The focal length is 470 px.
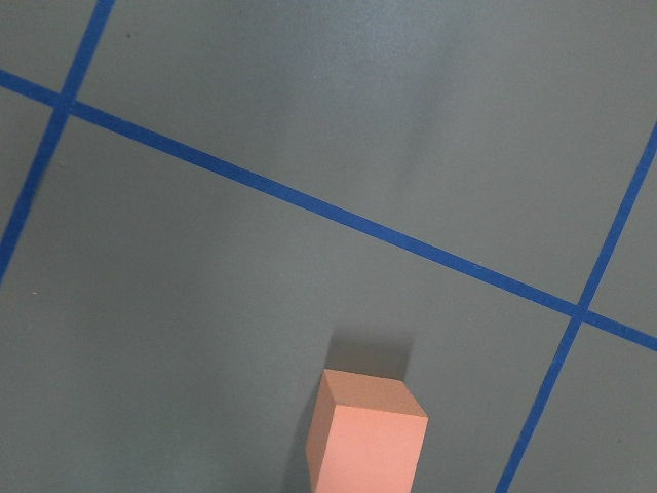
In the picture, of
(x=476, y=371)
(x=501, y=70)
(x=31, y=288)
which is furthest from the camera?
(x=476, y=371)

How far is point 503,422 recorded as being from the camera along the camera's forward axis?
0.370m

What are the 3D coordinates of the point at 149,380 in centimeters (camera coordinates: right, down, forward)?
(-12.5, 9.5, 32.9)

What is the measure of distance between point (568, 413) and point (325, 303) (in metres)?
0.217

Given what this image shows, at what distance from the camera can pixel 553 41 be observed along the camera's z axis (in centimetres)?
34.4

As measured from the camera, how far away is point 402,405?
30.8cm

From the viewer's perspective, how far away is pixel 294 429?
34.8 centimetres

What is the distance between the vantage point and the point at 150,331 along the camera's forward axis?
0.326m

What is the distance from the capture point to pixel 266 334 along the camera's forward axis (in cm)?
33.7

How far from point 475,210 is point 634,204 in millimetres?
130

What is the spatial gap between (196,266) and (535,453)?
0.990ft

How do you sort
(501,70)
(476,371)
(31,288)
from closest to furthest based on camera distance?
(31,288), (501,70), (476,371)

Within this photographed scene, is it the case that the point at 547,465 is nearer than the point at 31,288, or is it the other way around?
the point at 31,288

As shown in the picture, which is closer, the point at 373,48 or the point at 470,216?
the point at 373,48

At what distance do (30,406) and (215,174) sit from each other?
202mm

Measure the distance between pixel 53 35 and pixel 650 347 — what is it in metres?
0.492

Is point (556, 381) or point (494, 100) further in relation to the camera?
point (556, 381)

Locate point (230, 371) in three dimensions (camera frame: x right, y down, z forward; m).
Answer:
(-0.070, 0.090, 0.337)

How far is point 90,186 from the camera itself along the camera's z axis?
1.022 feet

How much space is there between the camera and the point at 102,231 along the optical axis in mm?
315

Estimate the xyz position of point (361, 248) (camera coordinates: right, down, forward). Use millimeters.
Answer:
(24, 2, 341)

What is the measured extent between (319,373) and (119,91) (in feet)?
0.774

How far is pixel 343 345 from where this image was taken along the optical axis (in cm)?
34.6
